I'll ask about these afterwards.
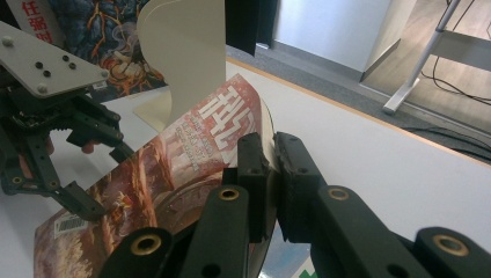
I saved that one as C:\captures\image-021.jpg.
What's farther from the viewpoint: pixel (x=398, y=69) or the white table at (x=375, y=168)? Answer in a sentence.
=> As for pixel (x=398, y=69) and the white table at (x=375, y=168), the farther away is pixel (x=398, y=69).
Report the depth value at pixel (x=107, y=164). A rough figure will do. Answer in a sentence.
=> From the lens, pixel (x=107, y=164) is about 0.33 metres away.
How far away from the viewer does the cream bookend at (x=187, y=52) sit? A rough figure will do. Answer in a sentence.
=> In this image, the depth of the cream bookend at (x=187, y=52) is roughly 0.33 metres.
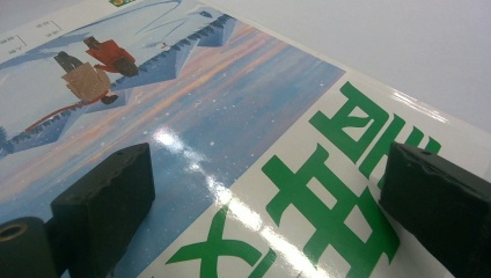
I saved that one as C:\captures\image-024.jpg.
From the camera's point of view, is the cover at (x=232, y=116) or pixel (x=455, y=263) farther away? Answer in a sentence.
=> Of the two, pixel (x=455, y=263) and the cover at (x=232, y=116), the farther is the cover at (x=232, y=116).
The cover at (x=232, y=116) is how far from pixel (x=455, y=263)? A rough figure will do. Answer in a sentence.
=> A straight line from pixel (x=455, y=263) to the cover at (x=232, y=116) would be 0.09 metres long.
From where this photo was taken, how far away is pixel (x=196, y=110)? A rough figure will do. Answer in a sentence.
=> The depth of pixel (x=196, y=110) is 0.12 metres.
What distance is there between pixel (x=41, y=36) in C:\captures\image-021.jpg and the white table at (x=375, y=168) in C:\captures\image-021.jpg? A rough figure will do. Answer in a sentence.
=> From pixel (x=41, y=36) in C:\captures\image-021.jpg to the white table at (x=375, y=168) in C:\captures\image-021.jpg it is 0.51 metres.
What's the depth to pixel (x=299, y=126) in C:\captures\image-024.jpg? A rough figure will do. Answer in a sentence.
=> By my estimate, pixel (x=299, y=126) in C:\captures\image-024.jpg is 0.12 metres from the camera.
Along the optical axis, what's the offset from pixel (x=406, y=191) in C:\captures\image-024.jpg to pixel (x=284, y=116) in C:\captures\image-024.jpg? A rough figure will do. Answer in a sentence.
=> Subtracting the depth of pixel (x=406, y=191) in C:\captures\image-024.jpg from that of pixel (x=284, y=116) in C:\captures\image-024.jpg gives 0.05 metres.
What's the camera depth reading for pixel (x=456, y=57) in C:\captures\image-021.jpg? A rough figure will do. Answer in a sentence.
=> The camera is separated from pixel (x=456, y=57) in C:\captures\image-021.jpg by 1.44 metres.
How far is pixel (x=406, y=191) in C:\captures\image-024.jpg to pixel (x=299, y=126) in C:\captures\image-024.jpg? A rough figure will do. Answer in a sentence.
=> Measured in 3D, the distance from pixel (x=406, y=191) in C:\captures\image-024.jpg to pixel (x=299, y=126) in C:\captures\image-024.jpg is 0.05 metres.
